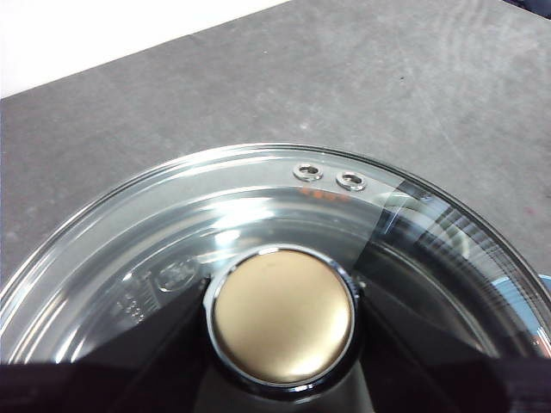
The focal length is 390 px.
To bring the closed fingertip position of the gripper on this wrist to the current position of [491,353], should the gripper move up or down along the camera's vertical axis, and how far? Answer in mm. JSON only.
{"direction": "down", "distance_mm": 26}

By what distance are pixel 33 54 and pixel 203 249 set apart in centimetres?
49.8

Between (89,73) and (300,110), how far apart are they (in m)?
0.311

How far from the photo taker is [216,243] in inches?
6.82

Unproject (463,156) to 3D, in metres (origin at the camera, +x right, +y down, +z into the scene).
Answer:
(0.216, -0.061, 0.468)

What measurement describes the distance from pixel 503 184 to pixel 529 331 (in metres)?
0.345

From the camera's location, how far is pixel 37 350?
0.139m

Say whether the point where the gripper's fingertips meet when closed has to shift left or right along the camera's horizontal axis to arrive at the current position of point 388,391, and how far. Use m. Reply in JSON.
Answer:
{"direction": "right", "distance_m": 0.028}

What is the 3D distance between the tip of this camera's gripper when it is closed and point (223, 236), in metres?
0.052

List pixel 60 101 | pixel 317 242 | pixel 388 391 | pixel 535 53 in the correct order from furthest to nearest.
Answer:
pixel 535 53 > pixel 60 101 > pixel 317 242 > pixel 388 391

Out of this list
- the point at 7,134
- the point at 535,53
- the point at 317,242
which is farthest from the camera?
the point at 535,53

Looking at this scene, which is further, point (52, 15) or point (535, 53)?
point (535, 53)

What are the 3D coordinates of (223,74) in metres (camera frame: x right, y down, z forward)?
(-0.085, -0.193, 0.571)

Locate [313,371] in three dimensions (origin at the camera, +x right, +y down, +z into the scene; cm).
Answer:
(0.8, 4.0, 9.5)

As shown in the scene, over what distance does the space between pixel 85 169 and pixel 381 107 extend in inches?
14.83

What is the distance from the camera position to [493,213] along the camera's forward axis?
1.352 feet

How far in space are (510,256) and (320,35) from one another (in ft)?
1.895

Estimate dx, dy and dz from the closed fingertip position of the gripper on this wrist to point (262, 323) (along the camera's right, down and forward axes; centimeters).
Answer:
(-0.5, 0.4, -3.0)

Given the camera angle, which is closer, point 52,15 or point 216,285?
point 216,285

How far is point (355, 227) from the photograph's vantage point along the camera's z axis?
176 mm

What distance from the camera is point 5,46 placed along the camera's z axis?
48.4 centimetres

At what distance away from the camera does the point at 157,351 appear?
8.7cm

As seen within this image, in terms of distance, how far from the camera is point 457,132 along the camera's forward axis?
1.626ft

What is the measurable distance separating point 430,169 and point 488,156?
0.261ft

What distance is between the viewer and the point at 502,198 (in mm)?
426

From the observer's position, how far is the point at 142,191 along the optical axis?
7.17 inches

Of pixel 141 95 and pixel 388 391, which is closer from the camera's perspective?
pixel 388 391
